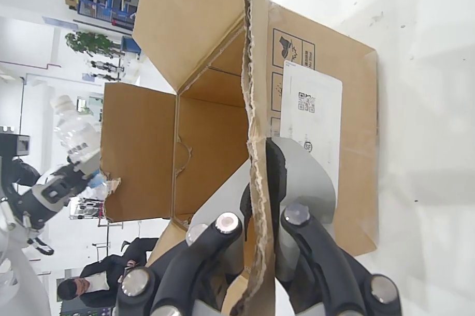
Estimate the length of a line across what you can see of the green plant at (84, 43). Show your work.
True size ≈ 98.0 cm
Opposite edges: (66, 43), (115, 44)
Size in pixels = √((115 - 66)² + (44 - 43)²) = 49 px
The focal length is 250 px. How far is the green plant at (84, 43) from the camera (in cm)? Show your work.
Distance from the camera = focal length × true size / size in pixels = 250 × 98.0 / 49 = 500.0 cm
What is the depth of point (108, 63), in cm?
570.7
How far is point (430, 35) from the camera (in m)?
0.240
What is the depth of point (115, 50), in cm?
550.8
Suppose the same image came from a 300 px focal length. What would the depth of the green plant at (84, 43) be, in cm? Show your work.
Distance from the camera = focal length × true size / size in pixels = 300 × 98.0 / 49 = 600.0 cm
